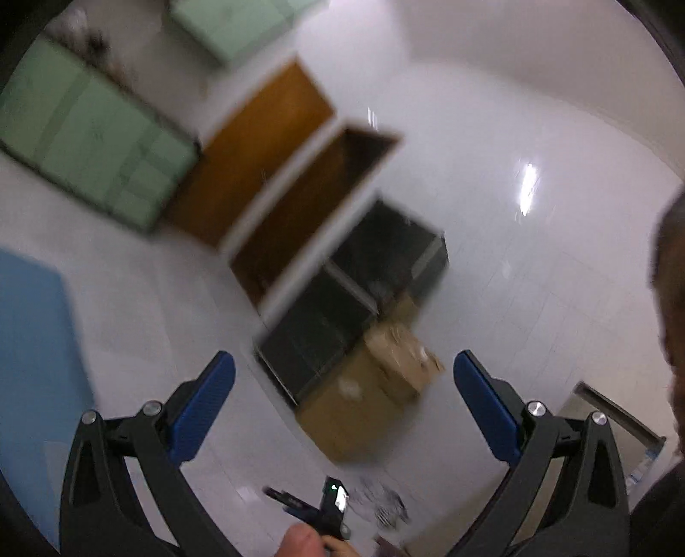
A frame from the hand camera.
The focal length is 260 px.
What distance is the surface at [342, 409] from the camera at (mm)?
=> About 1196 mm.
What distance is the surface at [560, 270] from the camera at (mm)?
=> About 1189 mm.
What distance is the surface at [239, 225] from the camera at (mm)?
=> About 2724 mm.
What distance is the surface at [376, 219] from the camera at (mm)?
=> About 1477 mm.
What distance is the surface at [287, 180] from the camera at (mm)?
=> About 2702 mm.
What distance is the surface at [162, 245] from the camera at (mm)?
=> About 1805 mm.
